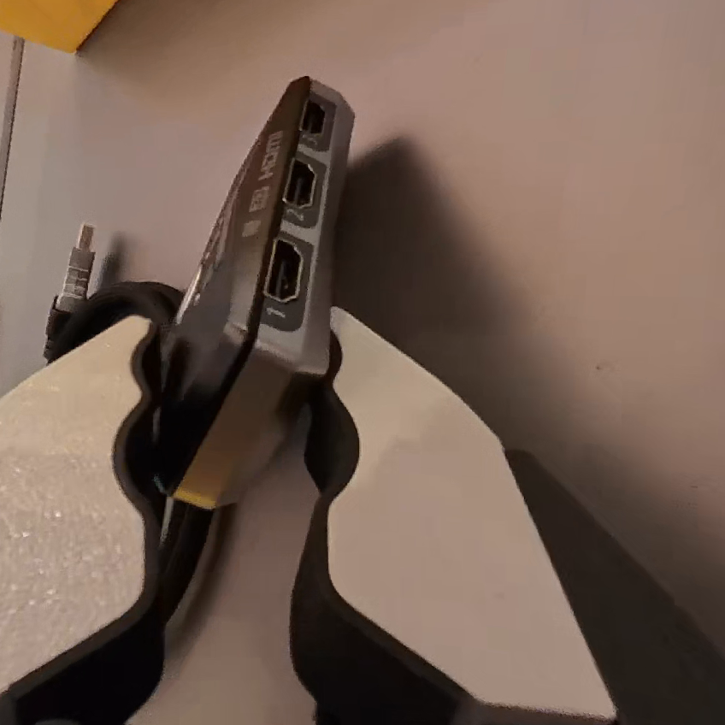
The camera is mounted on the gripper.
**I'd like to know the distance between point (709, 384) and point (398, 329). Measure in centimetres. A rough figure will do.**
6 centimetres

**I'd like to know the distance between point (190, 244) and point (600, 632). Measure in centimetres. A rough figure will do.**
18 centimetres

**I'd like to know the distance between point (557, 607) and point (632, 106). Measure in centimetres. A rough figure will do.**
9 centimetres

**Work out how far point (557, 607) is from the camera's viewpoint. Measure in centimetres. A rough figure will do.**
8 centimetres

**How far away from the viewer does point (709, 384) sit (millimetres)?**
109 millimetres

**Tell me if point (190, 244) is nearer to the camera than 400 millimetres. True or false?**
true

